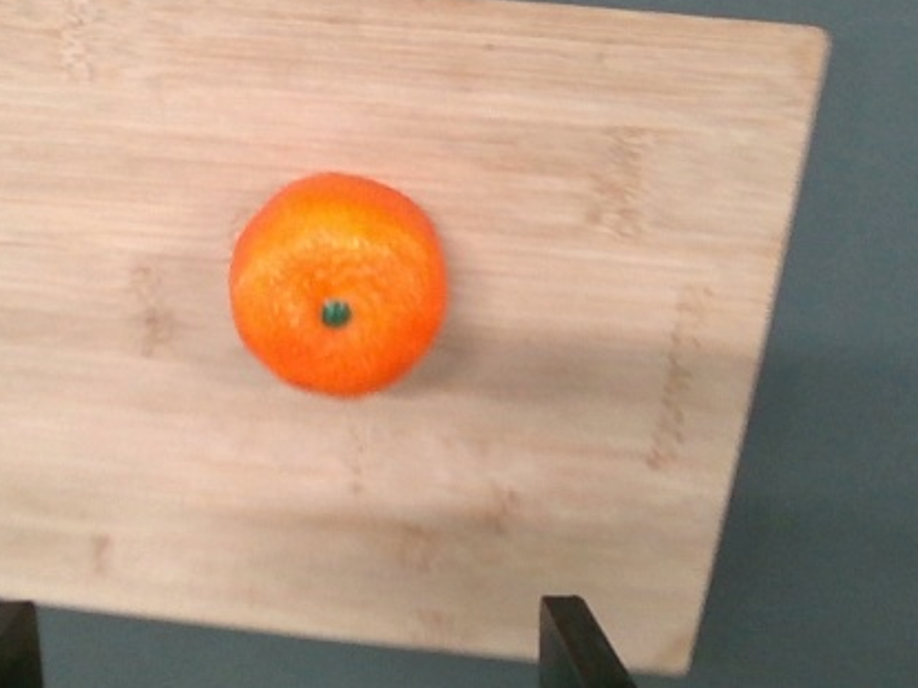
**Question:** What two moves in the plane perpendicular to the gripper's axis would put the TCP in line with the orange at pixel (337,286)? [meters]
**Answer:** Right 0.01 meters; up 0.07 meters

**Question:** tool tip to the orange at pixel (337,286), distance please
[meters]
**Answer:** 0.11 meters

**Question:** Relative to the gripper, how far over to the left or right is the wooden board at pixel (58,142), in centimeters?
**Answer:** Left 9 centimeters

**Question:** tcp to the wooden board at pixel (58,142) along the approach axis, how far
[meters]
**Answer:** 0.14 meters

